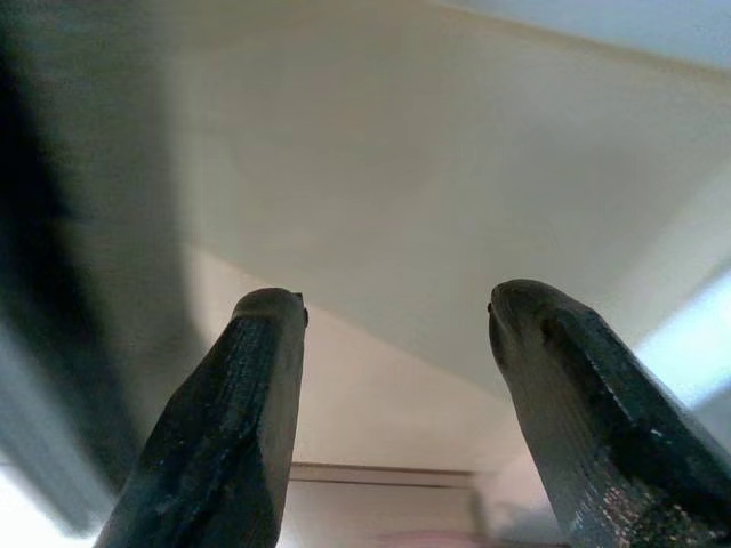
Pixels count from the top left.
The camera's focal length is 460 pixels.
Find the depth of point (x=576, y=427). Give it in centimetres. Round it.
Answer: 7 centimetres
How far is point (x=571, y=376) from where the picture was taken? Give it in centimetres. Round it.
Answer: 7 centimetres
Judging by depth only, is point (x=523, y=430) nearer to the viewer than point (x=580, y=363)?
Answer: No
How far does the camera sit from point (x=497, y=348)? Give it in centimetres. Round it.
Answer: 10 centimetres
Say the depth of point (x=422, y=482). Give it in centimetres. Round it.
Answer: 92 centimetres
